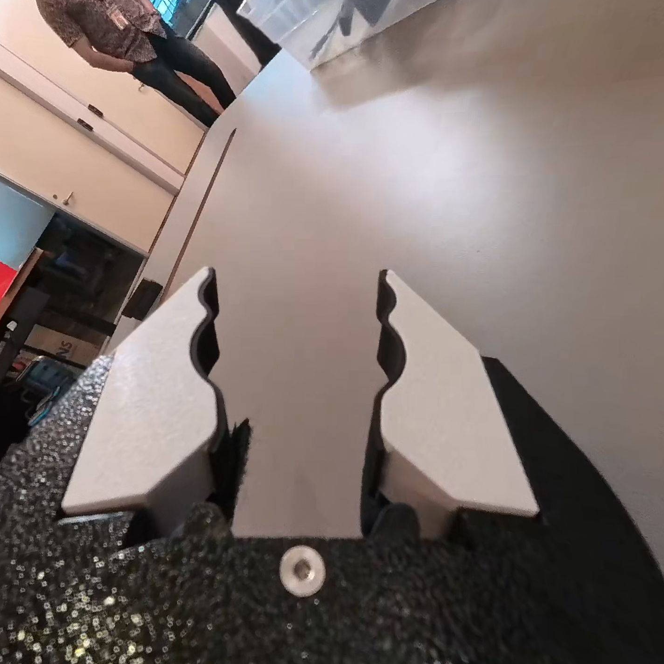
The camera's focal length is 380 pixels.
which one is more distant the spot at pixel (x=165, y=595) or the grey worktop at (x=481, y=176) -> The grey worktop at (x=481, y=176).
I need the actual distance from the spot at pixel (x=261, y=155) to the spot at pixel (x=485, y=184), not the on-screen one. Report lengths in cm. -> 33.7 cm.
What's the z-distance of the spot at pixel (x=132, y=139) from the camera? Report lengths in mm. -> 3983 mm.
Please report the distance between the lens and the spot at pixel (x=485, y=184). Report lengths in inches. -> 7.4 in.
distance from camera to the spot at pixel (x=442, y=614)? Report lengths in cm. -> 5.0 cm.
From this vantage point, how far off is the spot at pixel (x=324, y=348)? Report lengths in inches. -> 8.5 in.
